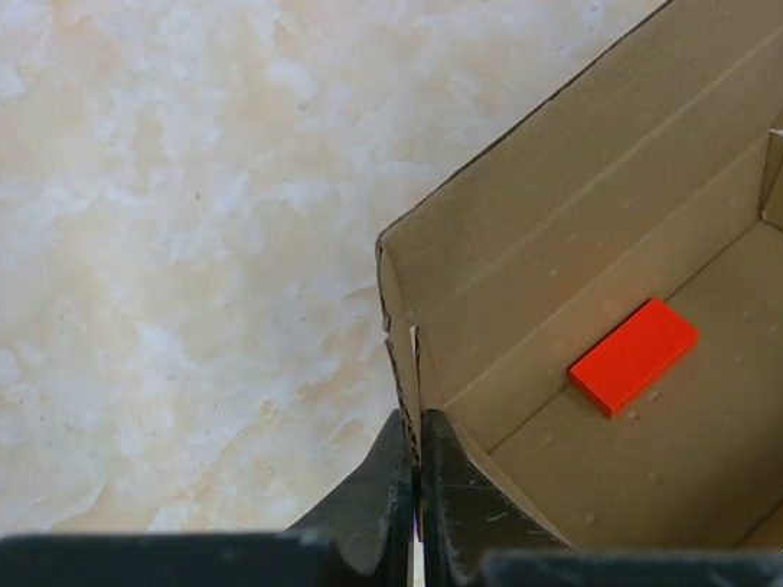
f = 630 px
Q: If you ran np.fliplr on the photo, which side would the box @ (x=645, y=195) appear on, left or right?
A: Left.
Q: Suppose the planner mirrors the frame horizontally. Which side, left or right, holds the small red block @ (x=627, y=361)?
A: Left.
